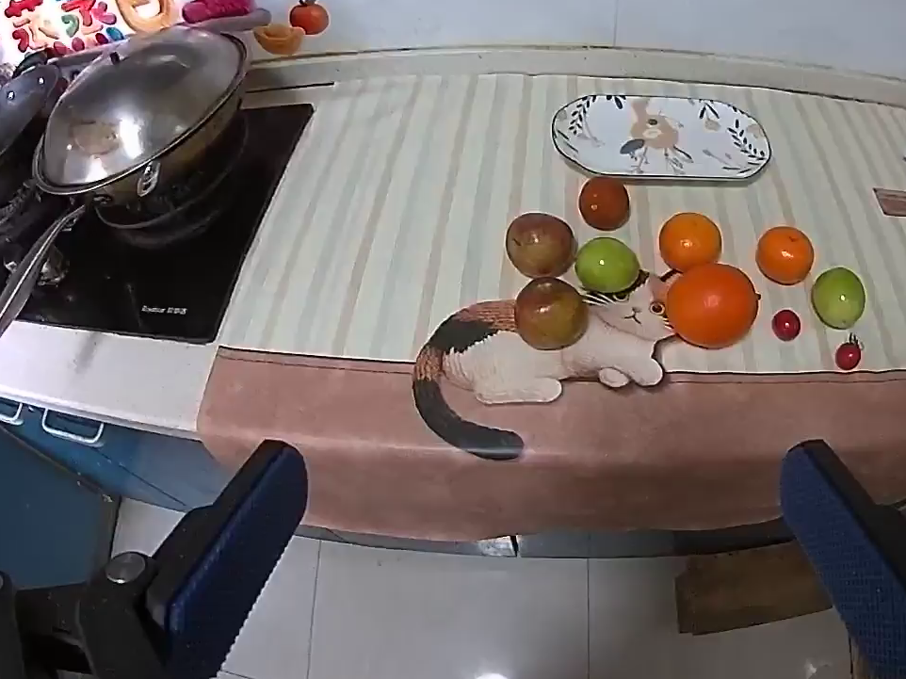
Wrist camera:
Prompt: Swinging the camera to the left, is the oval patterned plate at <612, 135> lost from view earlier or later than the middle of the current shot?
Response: earlier

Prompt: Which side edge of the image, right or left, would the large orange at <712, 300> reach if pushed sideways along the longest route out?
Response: left

